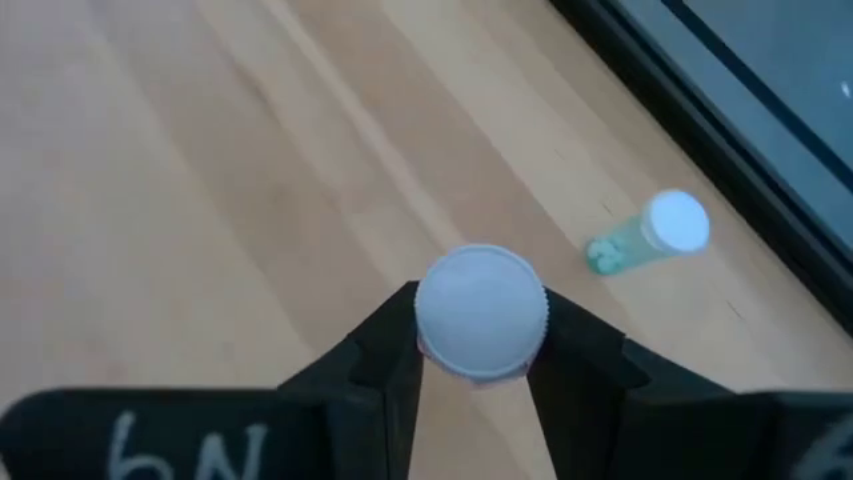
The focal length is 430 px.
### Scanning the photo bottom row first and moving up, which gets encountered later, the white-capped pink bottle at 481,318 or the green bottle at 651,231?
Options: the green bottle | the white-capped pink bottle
the green bottle

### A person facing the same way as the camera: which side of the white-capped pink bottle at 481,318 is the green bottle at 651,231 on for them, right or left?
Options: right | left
right

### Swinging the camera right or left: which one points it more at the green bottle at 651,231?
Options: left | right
right

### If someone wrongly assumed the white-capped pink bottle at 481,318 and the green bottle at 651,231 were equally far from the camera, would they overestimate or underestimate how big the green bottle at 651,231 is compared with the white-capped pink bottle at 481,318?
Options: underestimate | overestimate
underestimate

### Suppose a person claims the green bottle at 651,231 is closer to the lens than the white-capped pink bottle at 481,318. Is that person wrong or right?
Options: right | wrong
wrong

